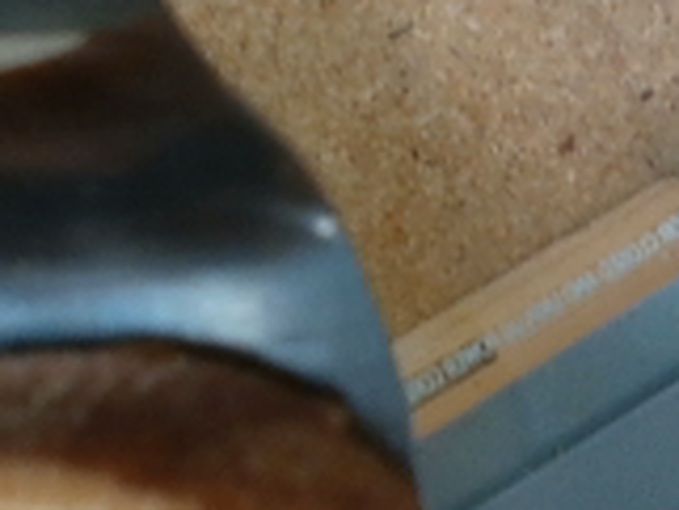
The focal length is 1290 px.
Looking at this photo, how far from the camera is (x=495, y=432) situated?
15.2cm

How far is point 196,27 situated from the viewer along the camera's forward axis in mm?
197

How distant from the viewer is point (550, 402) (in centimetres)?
15.3

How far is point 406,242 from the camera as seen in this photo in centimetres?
21.5

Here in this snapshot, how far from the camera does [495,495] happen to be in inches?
5.98

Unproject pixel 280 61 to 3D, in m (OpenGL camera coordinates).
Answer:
(-0.009, 0.031, -0.202)

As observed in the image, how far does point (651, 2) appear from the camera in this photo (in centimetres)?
21.2

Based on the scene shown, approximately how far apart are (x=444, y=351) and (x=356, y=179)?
0.204ft

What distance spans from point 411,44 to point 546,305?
68 mm

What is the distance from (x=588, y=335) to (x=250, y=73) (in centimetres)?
7.5

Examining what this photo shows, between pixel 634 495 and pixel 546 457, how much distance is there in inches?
0.42

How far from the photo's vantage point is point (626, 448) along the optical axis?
5.99 inches

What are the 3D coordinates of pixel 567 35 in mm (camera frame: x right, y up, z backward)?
(37, 36, -211)

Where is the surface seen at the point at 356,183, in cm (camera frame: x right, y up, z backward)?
(0.3, 1.2, -21.0)

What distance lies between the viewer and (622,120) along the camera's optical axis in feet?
0.71

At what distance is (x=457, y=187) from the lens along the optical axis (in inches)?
8.42

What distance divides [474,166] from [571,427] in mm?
70

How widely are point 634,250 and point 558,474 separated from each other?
0.03 meters
